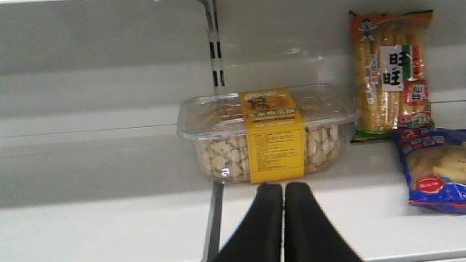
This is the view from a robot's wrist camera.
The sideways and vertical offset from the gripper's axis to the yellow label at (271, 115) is 0.3 in to the left and 5.6 in down.
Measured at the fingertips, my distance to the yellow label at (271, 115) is 17.4 in.
